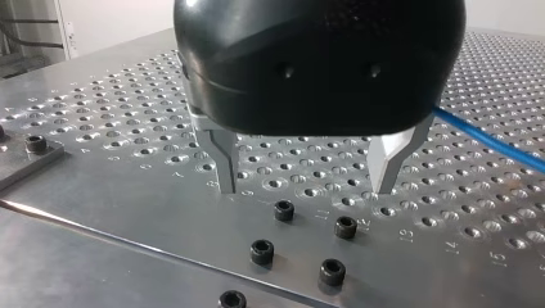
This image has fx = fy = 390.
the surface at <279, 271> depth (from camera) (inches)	6
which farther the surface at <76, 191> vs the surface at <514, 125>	surface at <514, 125>
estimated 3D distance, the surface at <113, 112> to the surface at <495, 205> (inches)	10
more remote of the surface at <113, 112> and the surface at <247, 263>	surface at <113, 112>
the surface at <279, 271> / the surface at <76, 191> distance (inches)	4
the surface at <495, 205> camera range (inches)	8
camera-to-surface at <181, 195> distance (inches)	8
